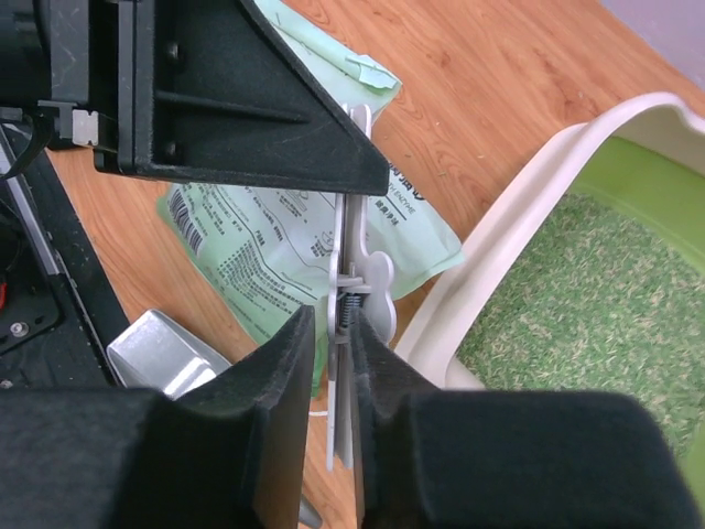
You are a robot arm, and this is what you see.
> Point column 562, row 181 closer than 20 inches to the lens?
yes
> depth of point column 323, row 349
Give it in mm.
Roughly 365 millimetres.
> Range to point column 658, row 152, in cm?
Roughly 38.7 centimetres.
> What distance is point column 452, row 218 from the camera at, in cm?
Point column 452, row 218 sits about 45.9 centimetres away.
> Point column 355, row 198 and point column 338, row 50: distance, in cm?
Approximately 23.3 centimetres.
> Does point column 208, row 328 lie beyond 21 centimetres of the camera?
yes
